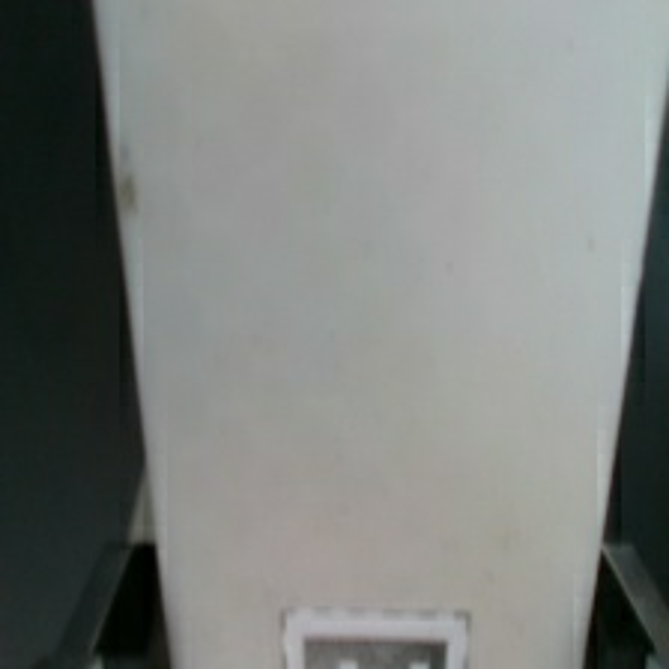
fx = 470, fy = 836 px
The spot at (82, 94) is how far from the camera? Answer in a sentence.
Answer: From the viewpoint of this photo, the spot at (82, 94) is 20.5 cm away.
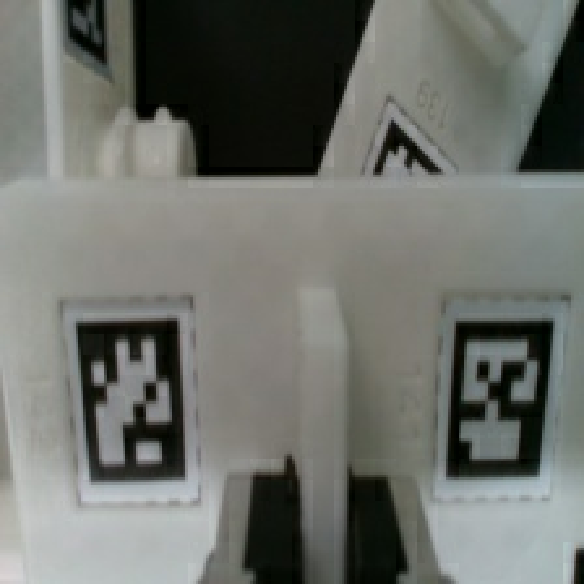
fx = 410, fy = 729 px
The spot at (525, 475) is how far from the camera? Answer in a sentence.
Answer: From the viewpoint of this photo, the spot at (525, 475) is 8.1 cm away.
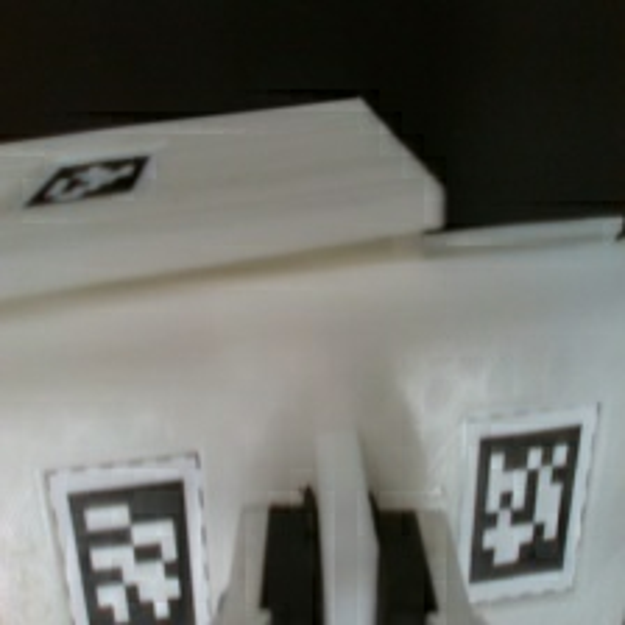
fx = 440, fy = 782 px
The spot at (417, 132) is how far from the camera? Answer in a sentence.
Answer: From the viewpoint of this photo, the spot at (417, 132) is 12.6 cm away.
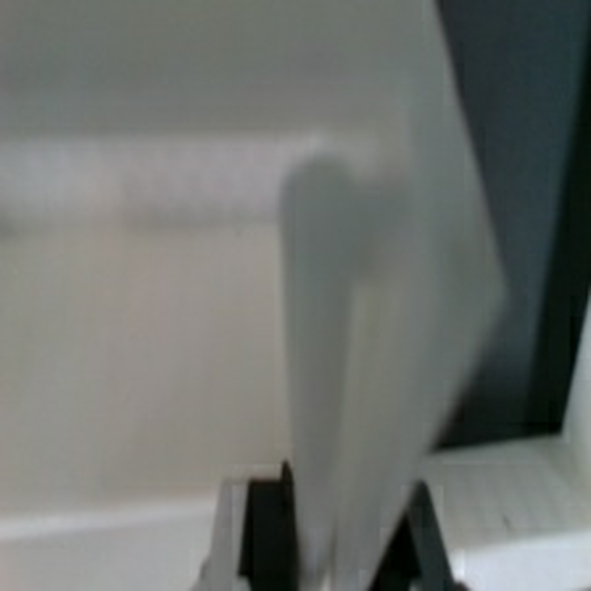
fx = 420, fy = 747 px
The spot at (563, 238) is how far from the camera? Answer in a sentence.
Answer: From the viewpoint of this photo, the spot at (563, 238) is 15.4 cm away.
